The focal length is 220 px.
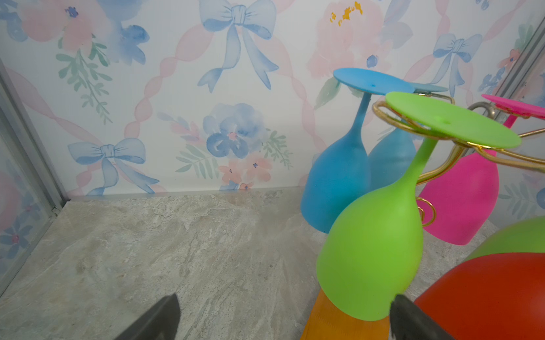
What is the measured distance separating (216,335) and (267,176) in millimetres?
385

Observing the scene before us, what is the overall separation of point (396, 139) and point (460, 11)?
0.46 metres

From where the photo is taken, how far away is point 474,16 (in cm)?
53.0

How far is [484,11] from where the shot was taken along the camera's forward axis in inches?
20.81

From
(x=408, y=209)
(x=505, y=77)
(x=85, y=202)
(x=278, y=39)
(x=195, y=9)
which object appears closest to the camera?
(x=408, y=209)

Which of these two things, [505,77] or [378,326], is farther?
[505,77]

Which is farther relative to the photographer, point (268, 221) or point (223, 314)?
point (268, 221)

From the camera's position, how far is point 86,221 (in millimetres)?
469

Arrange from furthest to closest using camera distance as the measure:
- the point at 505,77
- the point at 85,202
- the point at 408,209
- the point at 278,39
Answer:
the point at 505,77
the point at 85,202
the point at 278,39
the point at 408,209

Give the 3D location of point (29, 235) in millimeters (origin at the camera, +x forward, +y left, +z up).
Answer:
(467, 490, -125)

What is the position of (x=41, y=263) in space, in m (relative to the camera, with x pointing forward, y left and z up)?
(0.389, 0.392, -0.150)

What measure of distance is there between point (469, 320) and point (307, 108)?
48.9cm

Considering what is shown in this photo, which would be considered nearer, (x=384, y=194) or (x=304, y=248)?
(x=384, y=194)

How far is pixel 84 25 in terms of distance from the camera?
1.311 ft

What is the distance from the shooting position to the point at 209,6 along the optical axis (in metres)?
0.42

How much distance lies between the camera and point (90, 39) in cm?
41.1

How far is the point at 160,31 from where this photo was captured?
426 mm

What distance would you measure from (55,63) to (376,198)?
557 millimetres

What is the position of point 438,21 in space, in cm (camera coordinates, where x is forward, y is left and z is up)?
(52.1, -39.6, 32.9)

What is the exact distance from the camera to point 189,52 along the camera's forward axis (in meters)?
0.45

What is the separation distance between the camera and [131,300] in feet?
1.16

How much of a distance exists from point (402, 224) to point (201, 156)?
19.43 inches

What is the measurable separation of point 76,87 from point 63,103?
0.137ft
